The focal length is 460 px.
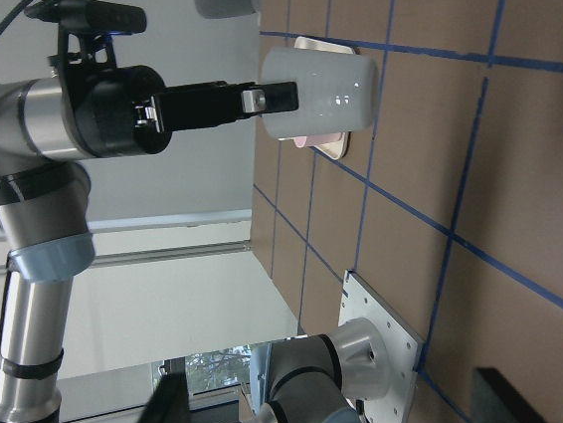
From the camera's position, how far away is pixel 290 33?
114.4 centimetres

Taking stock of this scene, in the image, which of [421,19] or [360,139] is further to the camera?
[360,139]

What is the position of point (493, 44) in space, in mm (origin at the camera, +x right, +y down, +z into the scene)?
(256, -201, 551)

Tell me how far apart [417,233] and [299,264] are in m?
0.523

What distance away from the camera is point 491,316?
588 mm

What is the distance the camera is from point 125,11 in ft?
1.235

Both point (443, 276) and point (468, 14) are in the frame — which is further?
point (443, 276)

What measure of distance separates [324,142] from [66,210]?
58.1 cm

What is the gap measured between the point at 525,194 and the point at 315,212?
0.596 metres

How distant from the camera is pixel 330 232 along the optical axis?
101.7 cm

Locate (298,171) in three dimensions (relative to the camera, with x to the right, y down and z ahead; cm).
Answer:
(4.4, -10.0, 116.5)

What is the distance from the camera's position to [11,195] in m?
0.418

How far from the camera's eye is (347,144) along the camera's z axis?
912mm

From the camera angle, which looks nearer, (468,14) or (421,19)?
(468,14)

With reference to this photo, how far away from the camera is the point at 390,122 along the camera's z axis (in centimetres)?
77.0

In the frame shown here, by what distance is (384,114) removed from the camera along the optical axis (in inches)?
30.88

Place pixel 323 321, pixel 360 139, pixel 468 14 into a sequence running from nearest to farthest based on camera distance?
pixel 468 14 → pixel 360 139 → pixel 323 321

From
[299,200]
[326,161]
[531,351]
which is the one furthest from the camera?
[299,200]

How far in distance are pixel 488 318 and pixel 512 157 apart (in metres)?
0.210

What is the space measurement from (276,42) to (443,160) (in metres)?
0.747

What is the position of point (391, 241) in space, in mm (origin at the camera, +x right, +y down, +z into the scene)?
(189, 51, 792)

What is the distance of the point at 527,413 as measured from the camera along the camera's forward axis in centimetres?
11.3

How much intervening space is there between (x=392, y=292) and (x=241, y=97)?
574mm
